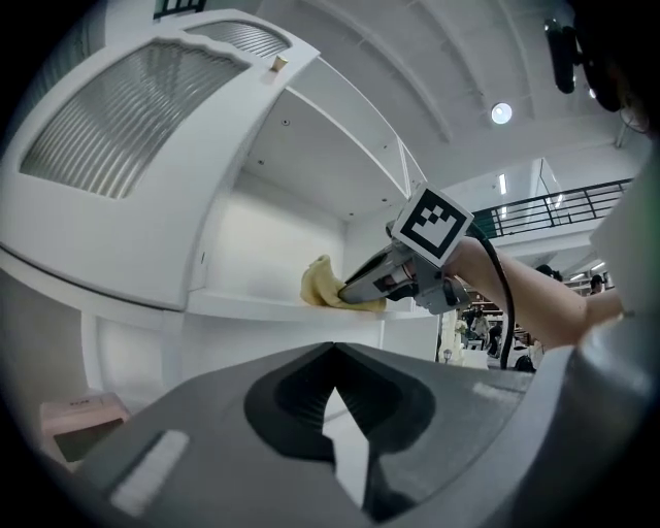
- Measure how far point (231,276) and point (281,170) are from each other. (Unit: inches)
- Roughly 10.9 inches.
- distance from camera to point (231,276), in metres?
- Roughly 0.309 metres.
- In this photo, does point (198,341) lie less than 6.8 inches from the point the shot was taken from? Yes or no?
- No.
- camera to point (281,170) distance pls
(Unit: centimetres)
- Roughly 33.8 centimetres.
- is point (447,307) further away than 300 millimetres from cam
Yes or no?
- No.
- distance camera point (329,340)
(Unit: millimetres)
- Roughly 480 millimetres.
